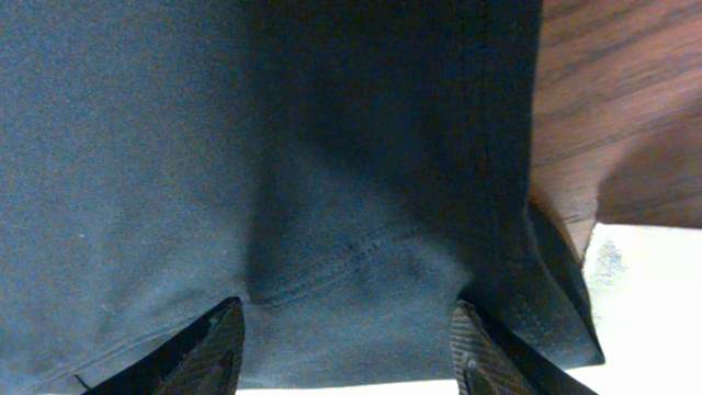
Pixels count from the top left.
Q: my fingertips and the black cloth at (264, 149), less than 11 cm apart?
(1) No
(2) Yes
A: 2
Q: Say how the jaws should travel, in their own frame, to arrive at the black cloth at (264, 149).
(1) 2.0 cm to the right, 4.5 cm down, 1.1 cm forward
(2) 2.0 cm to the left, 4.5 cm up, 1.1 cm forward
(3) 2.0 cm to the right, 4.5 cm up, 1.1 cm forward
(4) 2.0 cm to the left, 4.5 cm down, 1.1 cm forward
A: 2
